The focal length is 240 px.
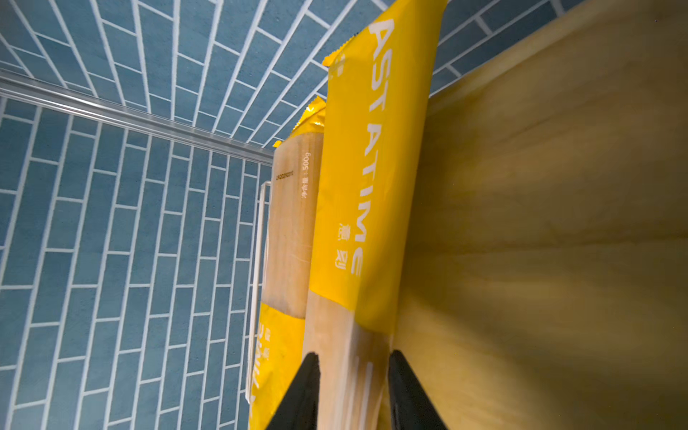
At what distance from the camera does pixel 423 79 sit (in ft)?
0.325

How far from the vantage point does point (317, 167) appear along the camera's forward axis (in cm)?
17.8

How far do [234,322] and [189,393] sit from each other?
15.9 centimetres

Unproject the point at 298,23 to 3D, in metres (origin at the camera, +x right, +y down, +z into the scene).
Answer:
(-0.061, -0.236, 0.310)

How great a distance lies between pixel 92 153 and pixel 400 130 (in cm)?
67.6

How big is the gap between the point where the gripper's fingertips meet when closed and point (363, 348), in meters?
0.010

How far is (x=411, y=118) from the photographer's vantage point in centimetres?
10.0

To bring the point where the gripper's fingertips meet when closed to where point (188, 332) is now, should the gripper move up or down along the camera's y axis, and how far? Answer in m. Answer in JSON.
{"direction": "down", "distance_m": 0.190}

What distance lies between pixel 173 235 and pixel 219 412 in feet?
1.351

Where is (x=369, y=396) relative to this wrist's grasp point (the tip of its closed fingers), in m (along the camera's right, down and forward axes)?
(0.009, 0.017, 0.005)

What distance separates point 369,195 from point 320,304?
0.063 metres

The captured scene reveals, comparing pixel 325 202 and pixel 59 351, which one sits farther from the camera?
pixel 59 351

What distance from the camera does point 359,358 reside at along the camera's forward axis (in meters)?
0.103

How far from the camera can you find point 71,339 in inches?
17.80

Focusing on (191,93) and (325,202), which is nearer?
(325,202)

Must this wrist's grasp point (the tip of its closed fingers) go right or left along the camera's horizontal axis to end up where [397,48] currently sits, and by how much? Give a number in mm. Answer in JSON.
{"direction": "right", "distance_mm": 21}

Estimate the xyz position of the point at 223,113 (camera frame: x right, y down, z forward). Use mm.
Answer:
(-262, -214, 516)

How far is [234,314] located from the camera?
0.622 metres

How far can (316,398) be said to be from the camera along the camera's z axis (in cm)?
8.8

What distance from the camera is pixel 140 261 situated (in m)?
0.520

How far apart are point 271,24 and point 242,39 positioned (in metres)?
0.052

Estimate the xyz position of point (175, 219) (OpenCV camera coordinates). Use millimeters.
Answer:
(-398, -2, 563)

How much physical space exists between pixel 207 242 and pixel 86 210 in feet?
0.726

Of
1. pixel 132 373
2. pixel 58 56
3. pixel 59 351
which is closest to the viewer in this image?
pixel 58 56

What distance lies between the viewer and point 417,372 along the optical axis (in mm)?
127

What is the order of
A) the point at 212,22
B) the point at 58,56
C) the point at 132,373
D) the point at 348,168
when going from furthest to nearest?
the point at 132,373
the point at 58,56
the point at 212,22
the point at 348,168

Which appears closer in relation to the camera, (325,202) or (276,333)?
(325,202)
